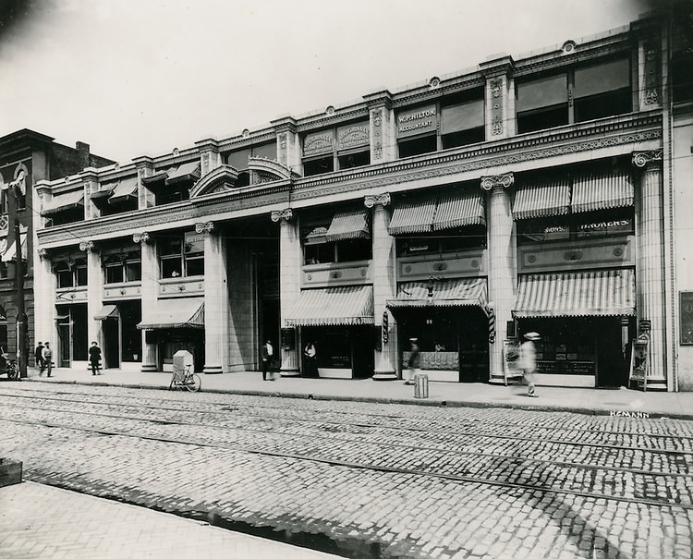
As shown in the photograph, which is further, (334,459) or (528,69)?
(528,69)

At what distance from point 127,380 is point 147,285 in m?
6.15

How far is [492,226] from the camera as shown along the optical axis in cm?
1839

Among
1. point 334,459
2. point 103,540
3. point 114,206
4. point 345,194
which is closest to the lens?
point 103,540

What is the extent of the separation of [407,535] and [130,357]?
1051 inches

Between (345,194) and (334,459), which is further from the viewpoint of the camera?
(345,194)

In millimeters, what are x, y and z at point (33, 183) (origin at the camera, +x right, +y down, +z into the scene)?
(-20443, -6281, 32375)

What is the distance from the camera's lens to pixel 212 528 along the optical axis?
5289mm

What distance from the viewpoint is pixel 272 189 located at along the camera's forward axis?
22.8 metres

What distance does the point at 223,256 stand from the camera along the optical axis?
82.0 feet

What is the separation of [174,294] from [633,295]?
21.5m

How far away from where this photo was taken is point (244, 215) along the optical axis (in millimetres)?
23625

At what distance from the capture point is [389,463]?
812cm

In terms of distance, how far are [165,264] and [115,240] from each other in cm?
414

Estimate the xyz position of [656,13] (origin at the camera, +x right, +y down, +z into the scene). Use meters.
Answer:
(4.55, -3.91, 7.27)

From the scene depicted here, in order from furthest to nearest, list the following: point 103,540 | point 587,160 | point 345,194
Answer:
1. point 345,194
2. point 587,160
3. point 103,540

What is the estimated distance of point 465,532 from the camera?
17.7 ft

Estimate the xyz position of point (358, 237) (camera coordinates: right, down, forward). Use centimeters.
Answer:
(52, -173, 2058)

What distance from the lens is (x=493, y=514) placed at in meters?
5.87

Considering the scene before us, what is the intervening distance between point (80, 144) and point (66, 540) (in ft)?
121

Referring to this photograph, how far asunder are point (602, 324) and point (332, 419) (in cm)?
1038

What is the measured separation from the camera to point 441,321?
64.7 feet
